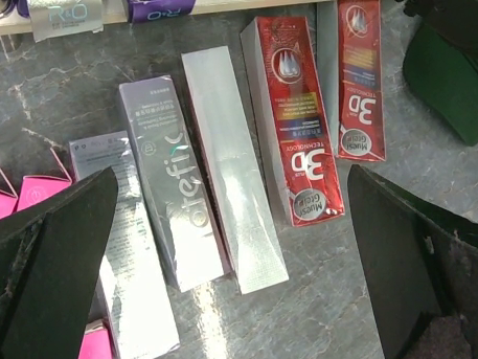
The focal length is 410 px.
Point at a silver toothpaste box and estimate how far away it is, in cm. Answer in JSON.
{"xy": [252, 243], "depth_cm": 31.5}
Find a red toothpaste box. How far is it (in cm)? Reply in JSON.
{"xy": [294, 136], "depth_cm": 37.6}
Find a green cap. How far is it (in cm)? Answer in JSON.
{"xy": [471, 93], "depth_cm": 47.5}
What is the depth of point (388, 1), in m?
0.510
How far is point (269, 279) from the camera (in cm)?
31.3
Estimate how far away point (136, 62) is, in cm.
37.4
